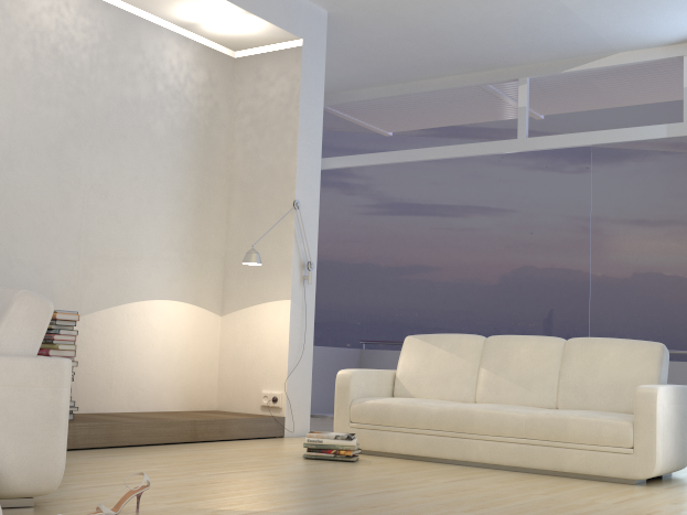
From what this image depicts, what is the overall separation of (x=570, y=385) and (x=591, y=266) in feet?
9.56

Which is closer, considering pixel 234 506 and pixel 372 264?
pixel 234 506

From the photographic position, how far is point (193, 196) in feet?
25.9

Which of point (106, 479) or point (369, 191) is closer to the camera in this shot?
point (106, 479)

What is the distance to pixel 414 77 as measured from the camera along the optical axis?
10.2 m

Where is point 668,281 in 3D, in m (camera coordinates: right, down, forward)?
(2.85, 0.21, 8.84)

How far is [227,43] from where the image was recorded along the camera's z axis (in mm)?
8192

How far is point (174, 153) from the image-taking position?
7.72m

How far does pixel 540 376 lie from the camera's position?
6650 mm

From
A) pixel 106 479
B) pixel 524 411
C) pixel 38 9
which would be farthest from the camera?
pixel 38 9

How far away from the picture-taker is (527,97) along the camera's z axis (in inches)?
384

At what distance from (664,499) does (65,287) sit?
405 centimetres

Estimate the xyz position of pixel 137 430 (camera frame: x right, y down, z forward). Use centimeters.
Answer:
(-135, 113, 631)

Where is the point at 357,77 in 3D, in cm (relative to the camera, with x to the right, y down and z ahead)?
(15, -189, 1029)

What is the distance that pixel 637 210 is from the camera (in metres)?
9.06

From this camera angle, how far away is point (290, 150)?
26.1 feet

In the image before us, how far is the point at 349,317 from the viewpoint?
14279 millimetres

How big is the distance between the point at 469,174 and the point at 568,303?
7.87ft

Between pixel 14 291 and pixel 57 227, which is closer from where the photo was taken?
pixel 14 291

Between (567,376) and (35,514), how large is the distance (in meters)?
3.98

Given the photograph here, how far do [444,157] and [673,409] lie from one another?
15.4 ft

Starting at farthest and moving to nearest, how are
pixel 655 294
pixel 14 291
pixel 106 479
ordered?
pixel 655 294 > pixel 106 479 > pixel 14 291

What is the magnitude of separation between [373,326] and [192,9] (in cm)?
766
